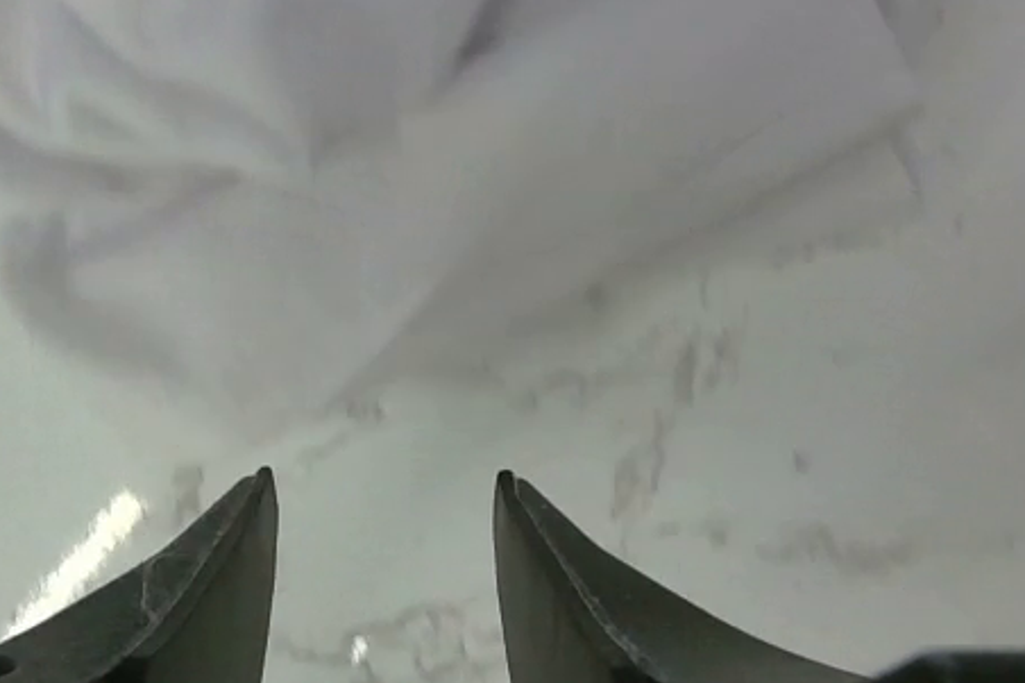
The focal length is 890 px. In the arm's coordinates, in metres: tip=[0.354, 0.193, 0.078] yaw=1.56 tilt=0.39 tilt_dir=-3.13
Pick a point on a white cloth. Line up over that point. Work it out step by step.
White cloth: pixel (178, 37)
Where the gripper would land: (385, 351)
Offset right in the image ≈ -0.031 m
Offset up in the image ≈ 0.071 m
Image right, in the arm's axes = (cos(yaw), sin(yaw)) = (cos(1.56), sin(1.56)) = (0.011, 1.000)
Image up, in the arm's axes = (-sin(yaw), cos(yaw)) = (-1.000, 0.011)
Move = offset right × image right + offset up × image up = -0.031 × (0.011, 1.000) + 0.071 × (-1.000, 0.011) = (-0.071, -0.030) m
Target = tip + move = (0.354, 0.193) + (-0.071, -0.030) = (0.283, 0.163) m
Length of the move = √((-0.071)² + (-0.030)²) = 0.077 m
Lined up before moving (within 0.02 m)? 0.077 ≥ 0.02, so no
